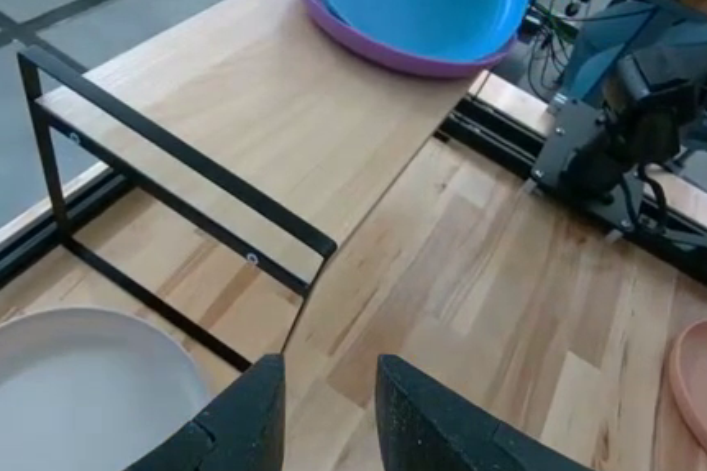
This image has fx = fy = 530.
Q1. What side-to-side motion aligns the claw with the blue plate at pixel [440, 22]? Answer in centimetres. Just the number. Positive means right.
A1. 11

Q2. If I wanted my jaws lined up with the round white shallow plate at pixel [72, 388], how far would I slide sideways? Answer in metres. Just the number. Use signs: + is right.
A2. -0.16

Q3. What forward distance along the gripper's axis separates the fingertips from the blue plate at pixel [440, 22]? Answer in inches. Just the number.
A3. 15

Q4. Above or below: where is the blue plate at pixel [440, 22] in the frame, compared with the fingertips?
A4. above

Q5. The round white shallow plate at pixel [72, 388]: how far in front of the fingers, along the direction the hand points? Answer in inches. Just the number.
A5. 9

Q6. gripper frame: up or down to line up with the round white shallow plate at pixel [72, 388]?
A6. down

